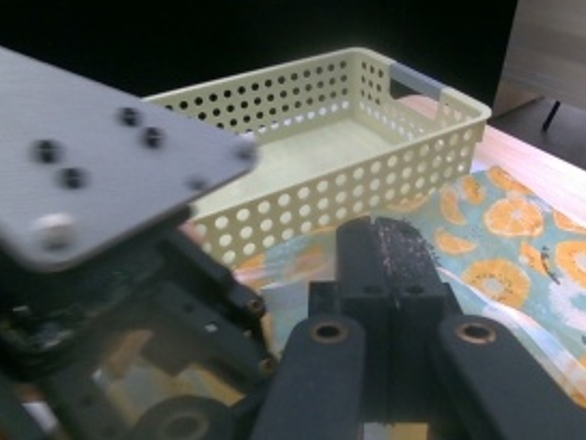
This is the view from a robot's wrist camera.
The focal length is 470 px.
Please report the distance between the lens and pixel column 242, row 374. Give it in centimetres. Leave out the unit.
15.8
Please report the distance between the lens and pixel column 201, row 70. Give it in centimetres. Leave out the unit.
93.4
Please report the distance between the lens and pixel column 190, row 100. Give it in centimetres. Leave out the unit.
46.2
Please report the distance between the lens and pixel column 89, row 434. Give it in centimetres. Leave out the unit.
10.3
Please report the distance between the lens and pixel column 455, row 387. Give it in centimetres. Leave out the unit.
7.6
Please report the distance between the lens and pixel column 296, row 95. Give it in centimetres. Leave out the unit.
50.8
